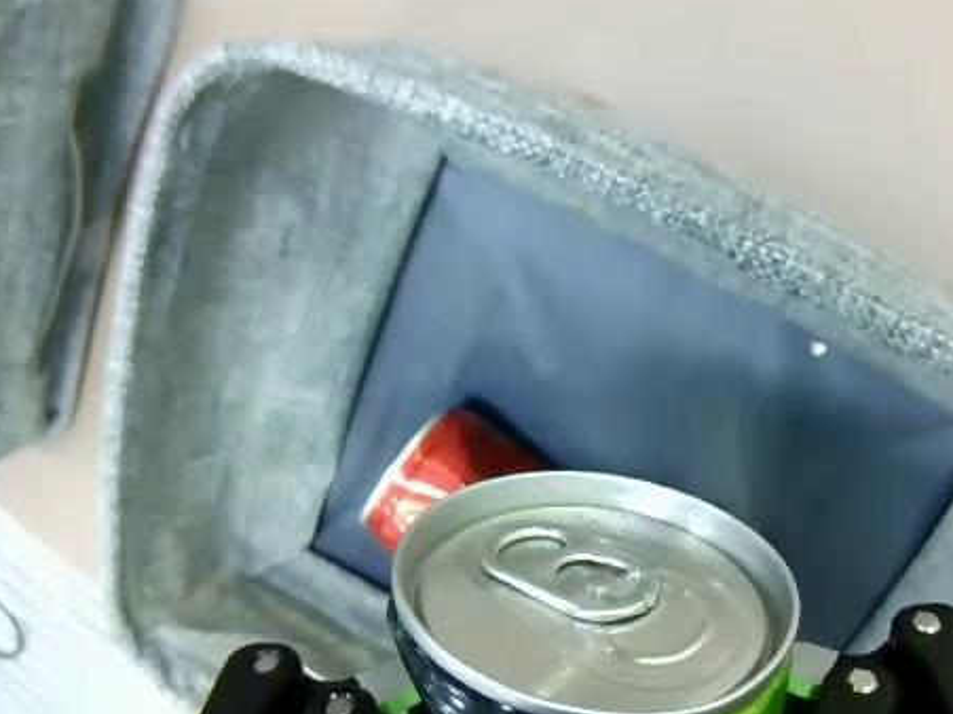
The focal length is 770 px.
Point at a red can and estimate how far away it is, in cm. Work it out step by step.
Pixel: (455, 451)
Endpoints: (362, 512), (503, 435)
Size in pixels = sqrt((503 - 362)^2 + (512 - 435)^2) = 161 px
Physical size ≈ 5.2 cm
Distance = focal length * physical size / size in pixels = 770 * 5.2 / 161 = 24.9 cm
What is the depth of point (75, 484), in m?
0.32
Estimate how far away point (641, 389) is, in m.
0.26
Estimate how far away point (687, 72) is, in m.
0.23
